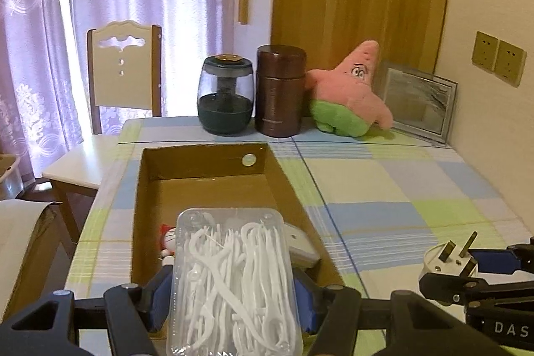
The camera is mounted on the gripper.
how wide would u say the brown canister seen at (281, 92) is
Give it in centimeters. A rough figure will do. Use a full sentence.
To fit around the brown canister seen at (281, 92), the fingers should spread 11 centimeters.
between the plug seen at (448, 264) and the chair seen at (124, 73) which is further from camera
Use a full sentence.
Of the plug seen at (448, 264) and the chair seen at (124, 73), the one farther from the camera is the chair.
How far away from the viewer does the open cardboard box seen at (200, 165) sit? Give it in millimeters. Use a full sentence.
The range from the camera to the open cardboard box seen at (200, 165) is 530 millimeters.
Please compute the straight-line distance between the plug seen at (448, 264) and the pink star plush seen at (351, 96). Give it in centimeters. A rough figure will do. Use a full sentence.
In the real scene, the plug seen at (448, 264) and the pink star plush seen at (351, 96) are separated by 52 centimeters, point to point.
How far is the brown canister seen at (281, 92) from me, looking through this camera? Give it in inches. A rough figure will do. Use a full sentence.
The brown canister seen at (281, 92) appears at a camera distance of 25 inches.
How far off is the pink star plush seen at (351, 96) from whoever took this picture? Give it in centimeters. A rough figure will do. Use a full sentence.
The camera sees the pink star plush seen at (351, 96) at a depth of 62 centimeters.
